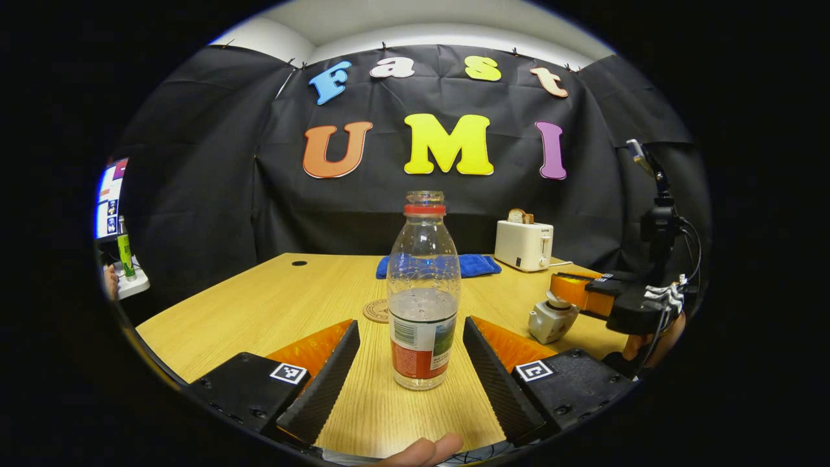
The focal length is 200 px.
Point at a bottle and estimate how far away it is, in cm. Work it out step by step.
Position in the image: (425, 270)
Edge pixels: (387, 290), (459, 290)
Span in pixels = 459 − 387 = 72 px
Real span ≈ 5.5 cm
Depth = focal length × real span ÷ span in pixels = 200 × 5.5 ÷ 72 = 15.3 cm
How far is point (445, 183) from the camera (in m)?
0.689
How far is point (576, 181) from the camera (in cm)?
63.0
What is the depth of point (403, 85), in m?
0.661
